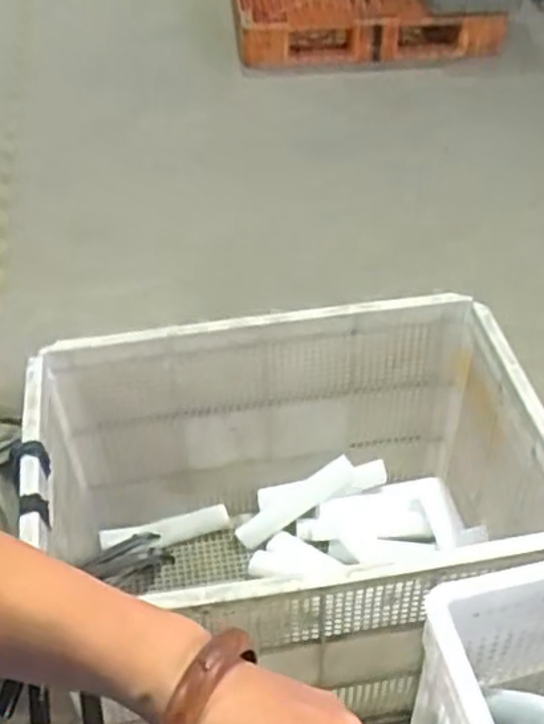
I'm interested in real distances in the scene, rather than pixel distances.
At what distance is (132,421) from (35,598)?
4.292 ft

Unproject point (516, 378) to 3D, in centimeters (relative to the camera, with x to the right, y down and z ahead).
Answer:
(41.7, 3.3, 140.6)

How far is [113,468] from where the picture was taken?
1.708m

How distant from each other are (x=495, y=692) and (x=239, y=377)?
2.563ft

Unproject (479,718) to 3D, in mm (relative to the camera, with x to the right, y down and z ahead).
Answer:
(224, 383, 831)

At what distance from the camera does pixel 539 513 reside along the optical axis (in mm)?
1362

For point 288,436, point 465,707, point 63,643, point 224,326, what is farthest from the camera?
point 288,436

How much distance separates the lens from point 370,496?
1744 mm

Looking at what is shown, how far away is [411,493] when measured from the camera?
5.642ft

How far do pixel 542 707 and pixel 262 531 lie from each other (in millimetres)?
856

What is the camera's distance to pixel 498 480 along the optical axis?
1.466 metres

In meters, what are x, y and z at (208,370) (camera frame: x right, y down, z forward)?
(-0.119, 0.023, 1.583)

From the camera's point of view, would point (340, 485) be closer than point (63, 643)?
No

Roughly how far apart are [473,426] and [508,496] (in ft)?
0.507

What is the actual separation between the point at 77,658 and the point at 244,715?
0.079 meters

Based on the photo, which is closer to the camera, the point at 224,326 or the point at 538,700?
the point at 538,700

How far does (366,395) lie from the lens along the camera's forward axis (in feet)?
5.452

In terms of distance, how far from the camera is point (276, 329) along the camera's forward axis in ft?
4.989

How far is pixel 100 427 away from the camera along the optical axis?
166.8 centimetres

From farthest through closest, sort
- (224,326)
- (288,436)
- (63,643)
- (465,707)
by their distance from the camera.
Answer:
(288,436)
(224,326)
(465,707)
(63,643)

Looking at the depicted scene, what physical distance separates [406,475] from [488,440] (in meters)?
0.345

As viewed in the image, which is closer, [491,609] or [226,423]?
[491,609]

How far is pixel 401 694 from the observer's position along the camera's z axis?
4.568 feet
